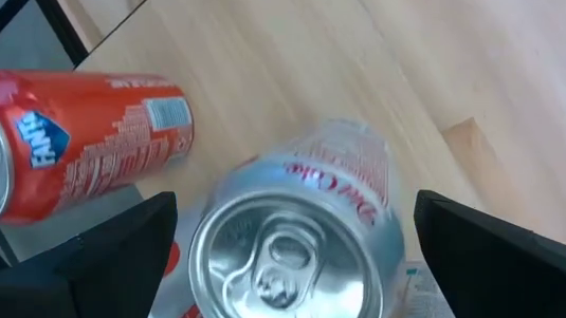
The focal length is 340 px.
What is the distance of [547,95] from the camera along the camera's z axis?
0.213 metres

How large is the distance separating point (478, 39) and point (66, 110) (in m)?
0.232

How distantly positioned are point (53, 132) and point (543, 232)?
0.282 meters

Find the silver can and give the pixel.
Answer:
[292,243]

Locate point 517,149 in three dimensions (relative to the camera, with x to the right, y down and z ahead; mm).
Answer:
(149, -6, 223)

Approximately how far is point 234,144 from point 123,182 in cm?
7.5

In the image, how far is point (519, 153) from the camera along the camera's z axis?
8.78 inches

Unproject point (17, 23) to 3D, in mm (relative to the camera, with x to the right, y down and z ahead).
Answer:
(-254, -130, 310)

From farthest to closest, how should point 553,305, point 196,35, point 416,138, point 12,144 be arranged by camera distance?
point 196,35 → point 416,138 → point 12,144 → point 553,305

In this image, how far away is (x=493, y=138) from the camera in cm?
22.5

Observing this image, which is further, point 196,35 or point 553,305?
point 196,35

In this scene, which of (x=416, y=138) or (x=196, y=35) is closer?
(x=416, y=138)

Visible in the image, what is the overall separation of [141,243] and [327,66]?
15.3 cm

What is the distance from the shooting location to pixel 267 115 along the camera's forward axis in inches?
8.47

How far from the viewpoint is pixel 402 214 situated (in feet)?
0.673

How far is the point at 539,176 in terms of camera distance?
223mm

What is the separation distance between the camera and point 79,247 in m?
0.068

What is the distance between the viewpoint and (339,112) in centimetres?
20.4
